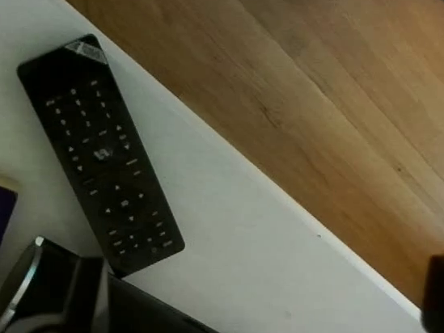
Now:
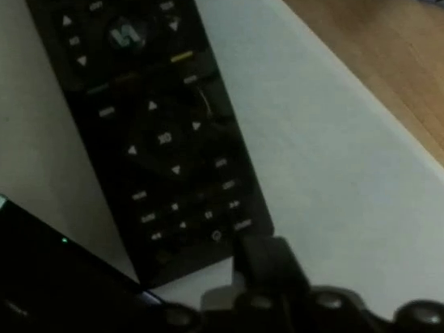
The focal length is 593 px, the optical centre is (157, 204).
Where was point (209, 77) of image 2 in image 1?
[147, 171]
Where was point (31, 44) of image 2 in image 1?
[50, 148]
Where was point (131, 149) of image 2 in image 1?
[107, 210]
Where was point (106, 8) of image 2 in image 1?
[91, 141]
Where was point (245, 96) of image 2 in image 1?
[170, 167]
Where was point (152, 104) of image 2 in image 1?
[117, 187]
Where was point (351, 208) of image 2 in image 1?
[233, 223]
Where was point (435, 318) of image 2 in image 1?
on the gripper
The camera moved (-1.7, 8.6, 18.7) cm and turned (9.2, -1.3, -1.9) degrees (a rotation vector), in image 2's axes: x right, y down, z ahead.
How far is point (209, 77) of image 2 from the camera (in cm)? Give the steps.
Match in image 1: (147, 171)
Lens distortion: small
Without the rotation = (147, 171) rotated by (-9.2, 1.3, 1.9) degrees = (160, 266)
Shift in y = 266 - 77 = 189 px
Pixels from centre = 266 - 204 = 62 px
Depth = (focal length * move down - pixels from centre * move ahead) / shift = (593 * 8.6 - 62 * 18.7) / 189 = (5099.8 - 1159.4) / 189 = 3940.4 / 189 = 20.8 cm
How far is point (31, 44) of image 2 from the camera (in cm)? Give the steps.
Match in image 1: (50, 148)
Lens distortion: small
Without the rotation = (50, 148) rotated by (-9.2, 1.3, 1.9) degrees = (64, 240)
Shift in y = 240 - 44 = 196 px
Pixels from centre = 240 - 204 = 36 px
Depth = (focal length * move down - pixels from centre * move ahead) / shift = (593 * 8.6 - 36 * 18.7) / 196 = (5099.8 - 673.2) / 196 = 4426.6 / 196 = 22.6 cm
